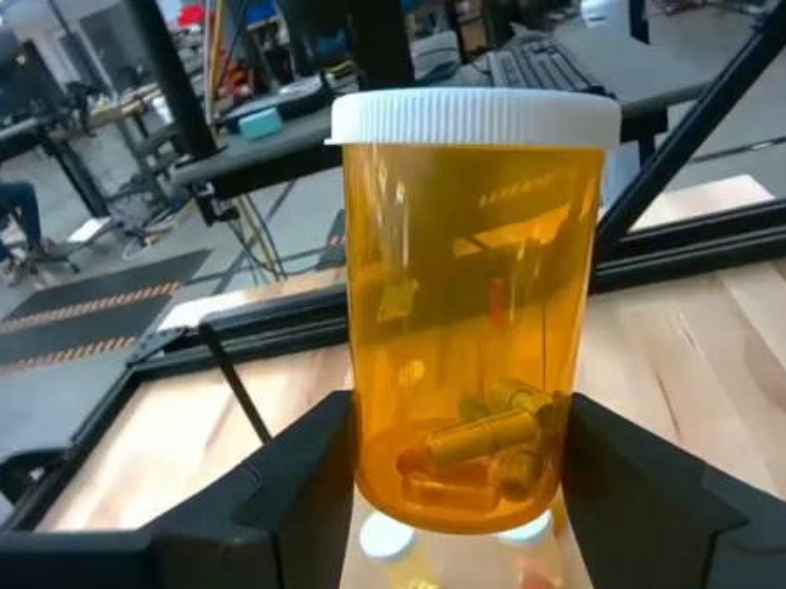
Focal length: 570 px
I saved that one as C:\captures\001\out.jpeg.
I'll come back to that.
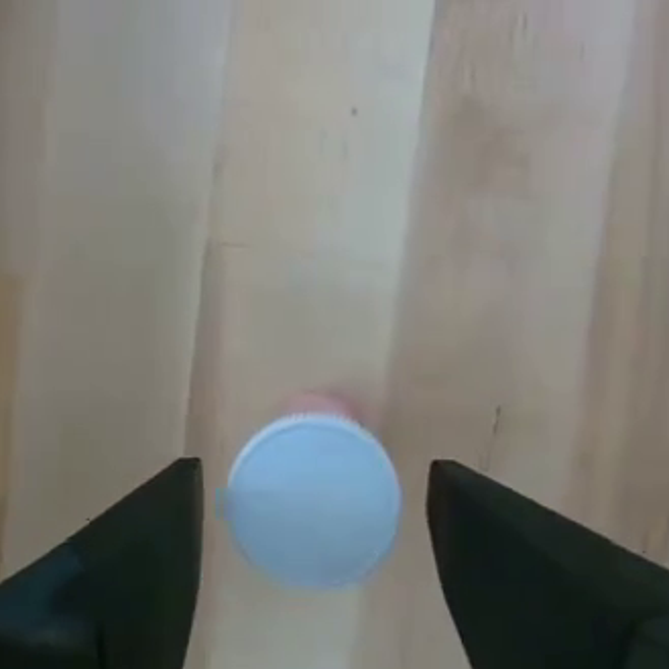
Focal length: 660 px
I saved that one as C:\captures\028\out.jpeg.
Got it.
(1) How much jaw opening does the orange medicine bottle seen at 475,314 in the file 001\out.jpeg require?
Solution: 3.7 cm
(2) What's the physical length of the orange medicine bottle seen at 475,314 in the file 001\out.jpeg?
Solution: 6.4 cm
